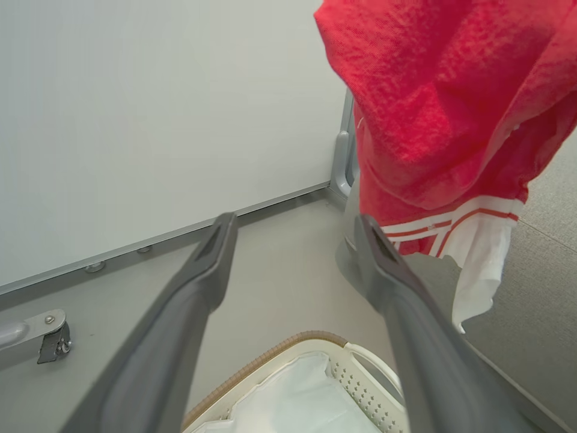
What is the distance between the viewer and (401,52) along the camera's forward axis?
13.3 centimetres

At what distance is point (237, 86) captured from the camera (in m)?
0.590

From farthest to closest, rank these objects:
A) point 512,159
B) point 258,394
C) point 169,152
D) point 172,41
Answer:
1. point 169,152
2. point 172,41
3. point 258,394
4. point 512,159

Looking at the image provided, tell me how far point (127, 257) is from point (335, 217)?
1.903ft

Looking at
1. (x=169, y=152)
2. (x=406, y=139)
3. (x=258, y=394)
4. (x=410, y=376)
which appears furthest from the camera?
(x=169, y=152)

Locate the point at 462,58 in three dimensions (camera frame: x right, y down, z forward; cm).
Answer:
(8.0, -7.3, 13.0)

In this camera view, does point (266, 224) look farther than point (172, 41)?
Yes

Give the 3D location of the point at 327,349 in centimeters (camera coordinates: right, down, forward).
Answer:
(5.8, 19.6, 43.9)

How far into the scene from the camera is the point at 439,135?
0.469 ft

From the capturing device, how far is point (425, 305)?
7.3 centimetres

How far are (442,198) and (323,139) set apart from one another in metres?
0.676

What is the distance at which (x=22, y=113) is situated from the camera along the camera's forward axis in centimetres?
42.0

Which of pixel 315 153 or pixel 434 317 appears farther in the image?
pixel 315 153

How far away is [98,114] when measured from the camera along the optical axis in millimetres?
480

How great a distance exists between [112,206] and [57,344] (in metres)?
0.262

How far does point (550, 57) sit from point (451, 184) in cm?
6.9

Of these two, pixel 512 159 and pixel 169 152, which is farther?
pixel 169 152

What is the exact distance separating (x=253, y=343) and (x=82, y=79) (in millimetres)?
548

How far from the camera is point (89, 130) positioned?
486mm

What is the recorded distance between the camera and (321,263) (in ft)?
2.462

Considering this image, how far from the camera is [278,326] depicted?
0.609m

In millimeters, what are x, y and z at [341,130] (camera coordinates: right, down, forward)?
(152, -248, 829)

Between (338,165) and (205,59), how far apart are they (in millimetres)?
483
